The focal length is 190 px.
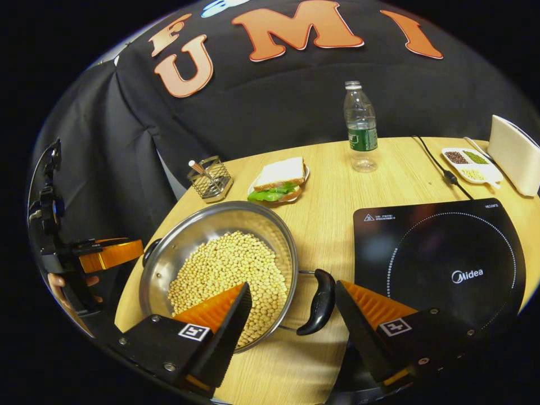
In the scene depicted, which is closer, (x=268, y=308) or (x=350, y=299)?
(x=350, y=299)

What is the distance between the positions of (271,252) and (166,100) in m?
0.803

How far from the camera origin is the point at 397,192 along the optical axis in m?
0.289

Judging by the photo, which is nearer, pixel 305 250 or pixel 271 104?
pixel 305 250

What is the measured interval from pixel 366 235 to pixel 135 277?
497 millimetres

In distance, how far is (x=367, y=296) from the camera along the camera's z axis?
9.4 cm

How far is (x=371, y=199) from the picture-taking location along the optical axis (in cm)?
30.2

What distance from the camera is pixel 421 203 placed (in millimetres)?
246

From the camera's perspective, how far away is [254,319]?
0.580 feet

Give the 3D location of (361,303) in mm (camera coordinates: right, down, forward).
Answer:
(55, 69, 87)

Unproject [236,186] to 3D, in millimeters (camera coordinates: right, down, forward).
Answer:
(-92, -51, 502)

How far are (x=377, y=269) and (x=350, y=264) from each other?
0.068 m

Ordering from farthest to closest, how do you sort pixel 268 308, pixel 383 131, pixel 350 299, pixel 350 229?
pixel 383 131 > pixel 350 229 > pixel 268 308 > pixel 350 299

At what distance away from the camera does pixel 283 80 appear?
0.471 meters

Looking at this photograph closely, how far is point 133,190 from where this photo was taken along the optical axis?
72.5 centimetres

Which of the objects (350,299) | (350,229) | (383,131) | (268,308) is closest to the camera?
(350,299)

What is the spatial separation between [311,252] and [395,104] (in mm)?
586

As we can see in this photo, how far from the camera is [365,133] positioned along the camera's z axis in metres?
0.302

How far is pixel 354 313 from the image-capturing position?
0.082 m

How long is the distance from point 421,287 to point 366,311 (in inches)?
4.27

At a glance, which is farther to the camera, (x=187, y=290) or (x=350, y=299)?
(x=187, y=290)

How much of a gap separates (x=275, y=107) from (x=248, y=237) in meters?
0.510

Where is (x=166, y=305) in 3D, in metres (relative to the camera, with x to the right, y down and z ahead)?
(-0.176, 0.182, 0.222)
